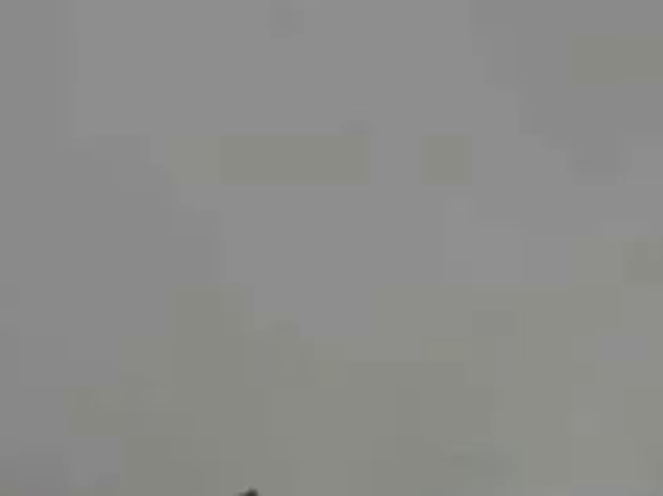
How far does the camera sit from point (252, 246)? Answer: Approx. 0.688 m.
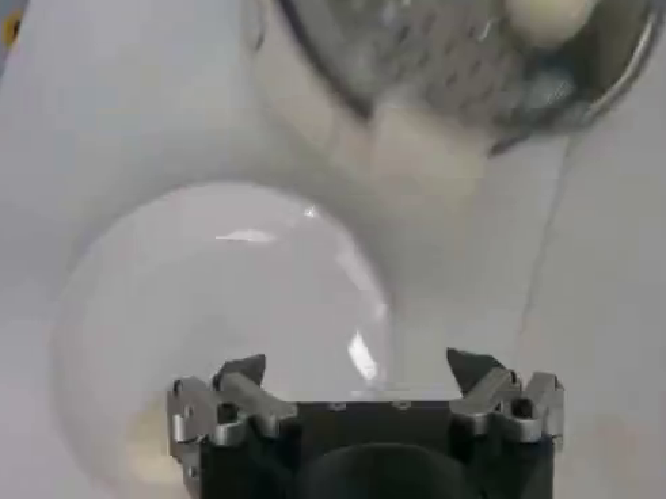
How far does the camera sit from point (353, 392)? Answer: Approx. 0.466 m.
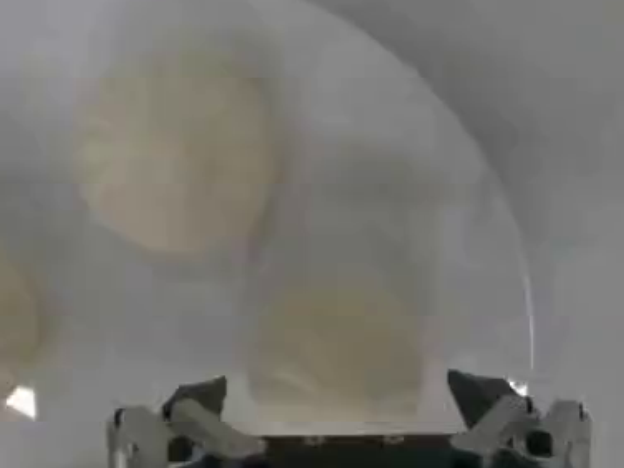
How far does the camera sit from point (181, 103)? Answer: Approx. 0.221 m.
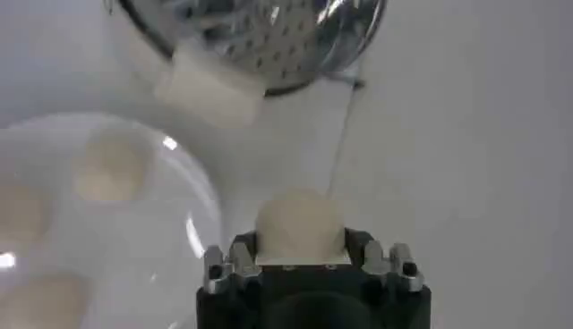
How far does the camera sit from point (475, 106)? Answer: Approx. 0.756 m.
